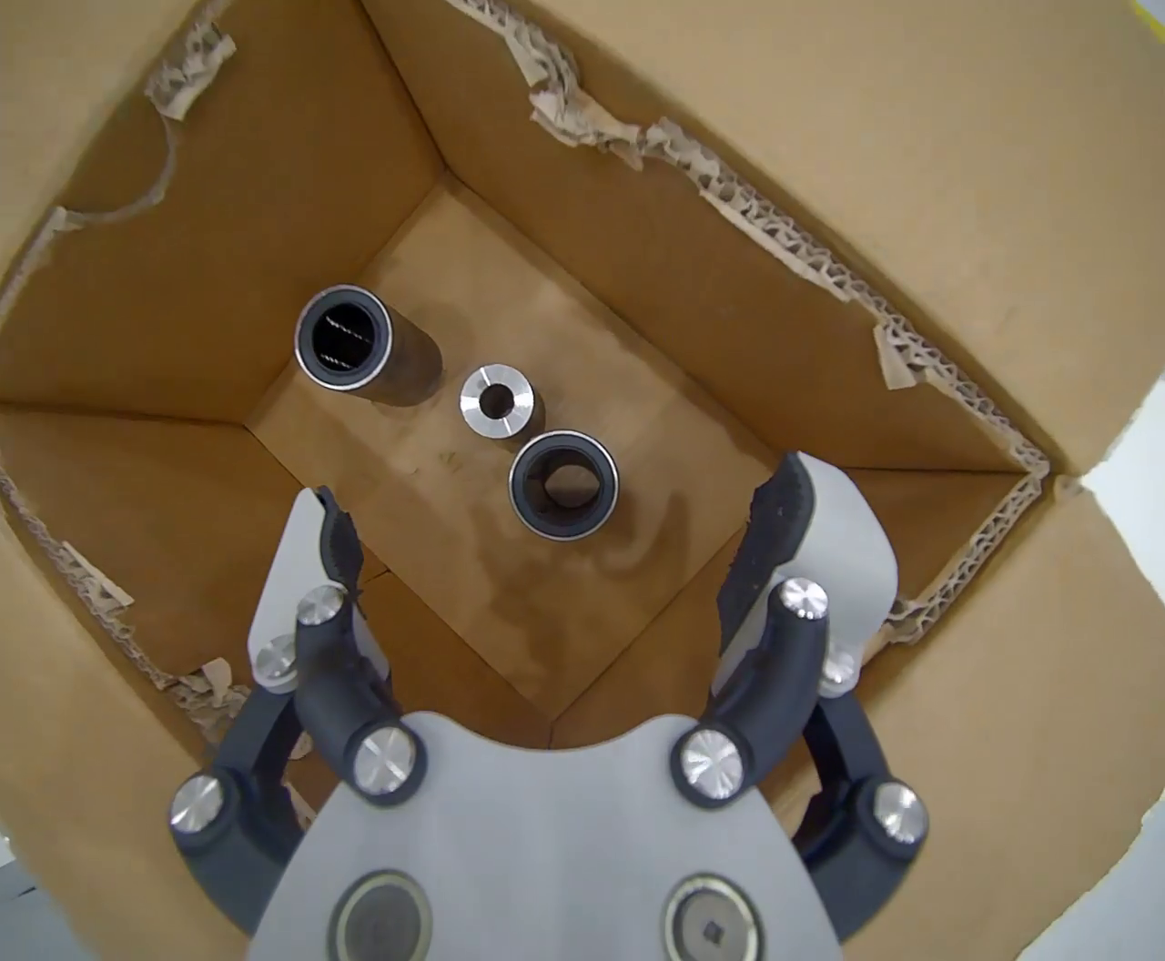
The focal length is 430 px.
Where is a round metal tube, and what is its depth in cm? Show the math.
Pixel: (353, 345)
Edges: (340, 391), (397, 312)
Apparent size = √((397 - 340)² + (391 - 312)²) = 97 px
Real size ≈ 4.7 cm
Depth = focal length · real size / apparent size = 430 · 4.7 / 97 = 20.8 cm
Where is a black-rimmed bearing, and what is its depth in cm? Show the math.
Pixel: (556, 515)
Edges: (563, 430), (563, 541)
Apparent size = 541 - 430 = 111 px
Real size ≈ 5.1 cm
Depth = focal length · real size / apparent size = 430 · 5.1 / 111 = 19.8 cm
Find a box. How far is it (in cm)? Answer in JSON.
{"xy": [876, 238], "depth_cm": 10.3}
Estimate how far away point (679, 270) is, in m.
0.165
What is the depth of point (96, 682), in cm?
12.6
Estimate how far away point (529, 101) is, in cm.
14.0
